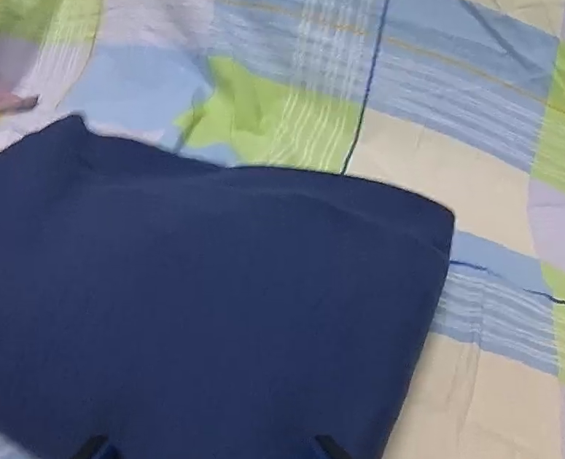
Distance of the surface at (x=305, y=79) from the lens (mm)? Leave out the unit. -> 556
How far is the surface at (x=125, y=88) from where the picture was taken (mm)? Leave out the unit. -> 559
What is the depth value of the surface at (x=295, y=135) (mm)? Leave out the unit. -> 530
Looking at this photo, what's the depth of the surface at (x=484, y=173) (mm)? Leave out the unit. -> 529
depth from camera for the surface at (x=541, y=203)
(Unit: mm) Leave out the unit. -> 519
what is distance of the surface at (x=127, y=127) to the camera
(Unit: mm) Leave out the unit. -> 476
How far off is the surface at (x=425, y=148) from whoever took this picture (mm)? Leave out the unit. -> 537
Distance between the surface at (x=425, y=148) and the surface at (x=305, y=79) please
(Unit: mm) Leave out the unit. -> 140
